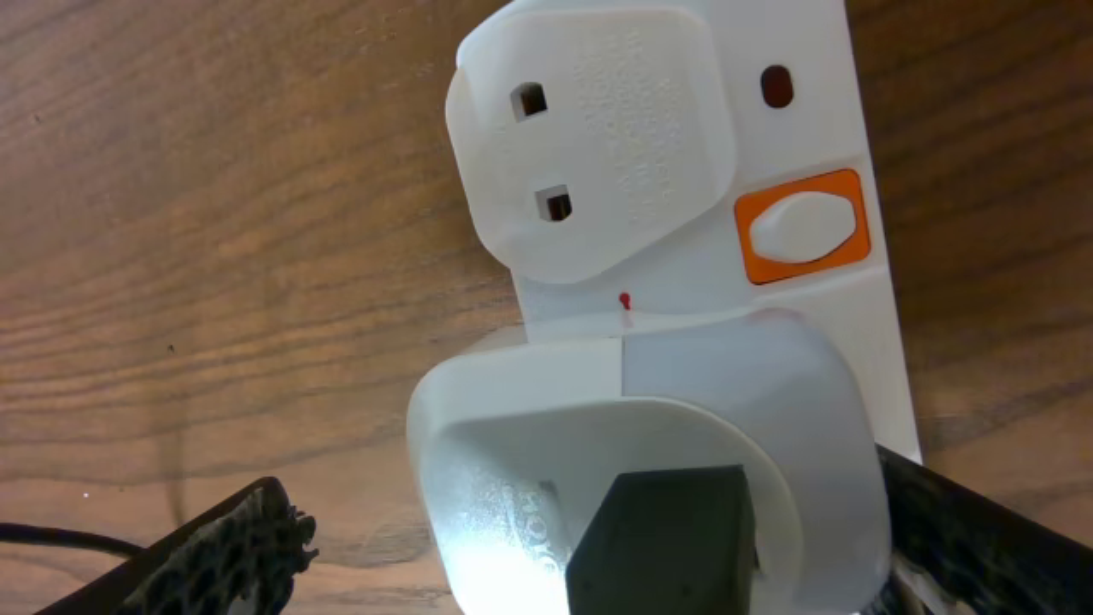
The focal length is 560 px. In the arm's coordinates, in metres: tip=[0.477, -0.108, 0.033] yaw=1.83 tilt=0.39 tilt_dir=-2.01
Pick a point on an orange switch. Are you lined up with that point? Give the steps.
Orange switch: pixel (841, 185)
Spot straight below the gripper: (540, 508)
Gap right in the picture ≈ 0.046 m
Gap up in the picture ≈ 0.055 m
Picture right, in the arm's axes = (cos(yaw), sin(yaw)) = (cos(1.83), sin(1.83)) = (-0.256, 0.967)
Picture up, in the arm's axes = (-sin(yaw), cos(yaw)) = (-0.967, -0.256)
Move = gap right × picture right + gap up × picture up = 0.046 × (-0.256, 0.967) + 0.055 × (-0.967, -0.256) = (-0.065, 0.030) m
New position = tip + move = (0.477, -0.108) + (-0.065, 0.030) = (0.412, -0.078) m
Distance to move = √((-0.065)² + 0.030²) = 0.072 m
Lined up (within 0.02 m)? 0.072 ≥ 0.02, so no
